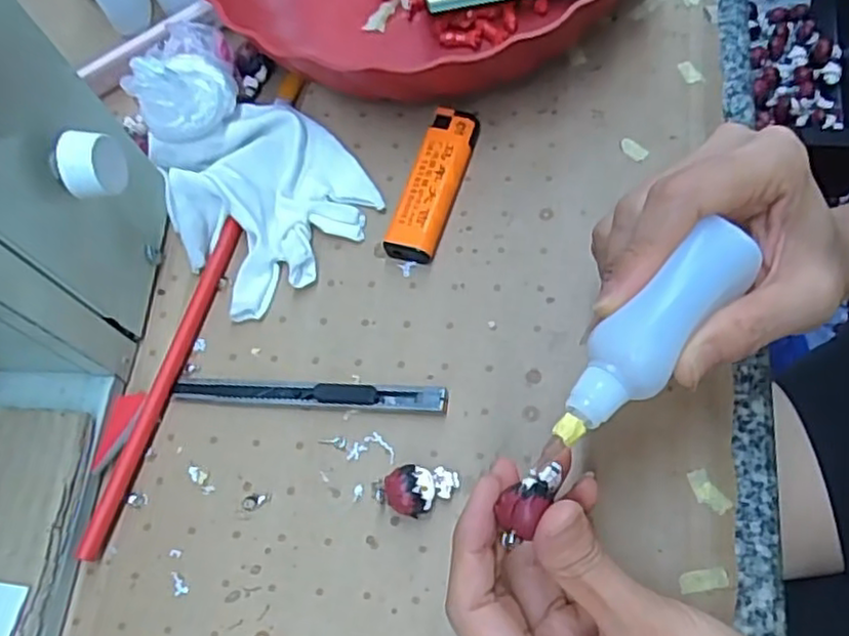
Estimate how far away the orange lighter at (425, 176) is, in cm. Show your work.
Edges: (463, 111), (403, 261)
Physical size: about 7.8 cm
Size in the image = sqrt((463 - 403)^2 + (261 - 111)^2) = 162 px
Focal length: about 700 px
Distance = focal length * physical size / size in the image = 700 * 7.8 / 162 = 33.7 cm
